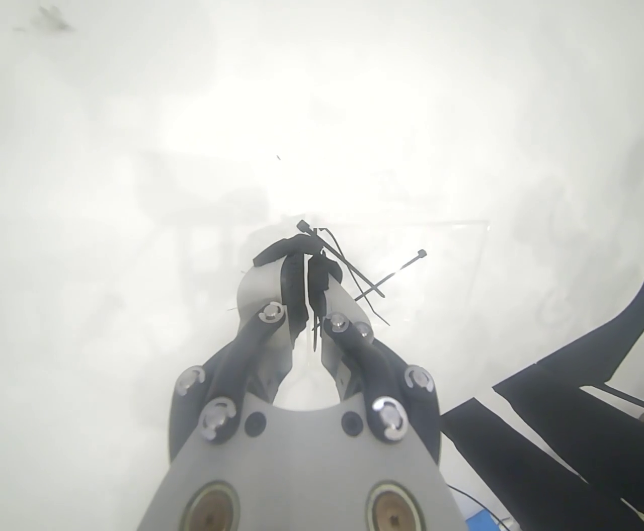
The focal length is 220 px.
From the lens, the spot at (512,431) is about 23.6 in away.
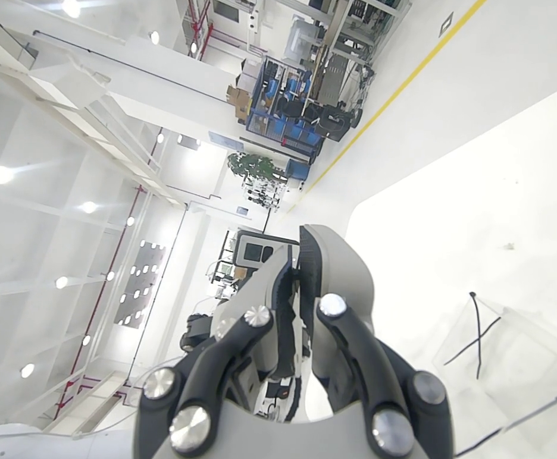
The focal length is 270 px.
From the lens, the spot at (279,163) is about 228.1 in away.
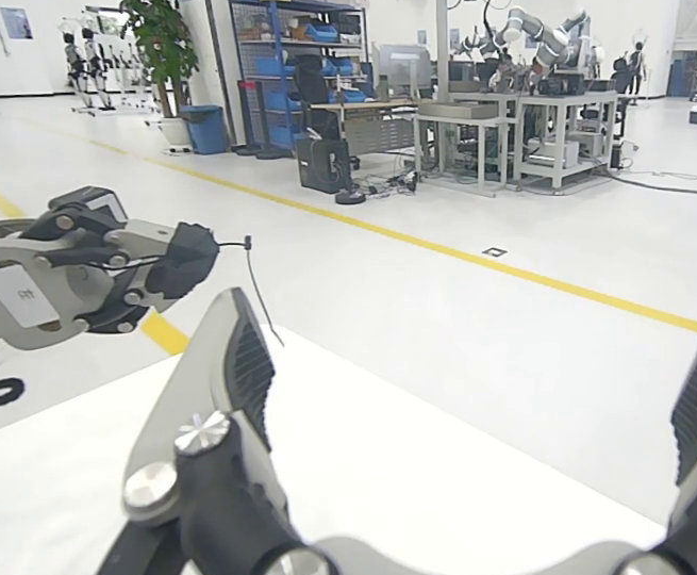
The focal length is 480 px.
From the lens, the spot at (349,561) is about 2.6 in away.
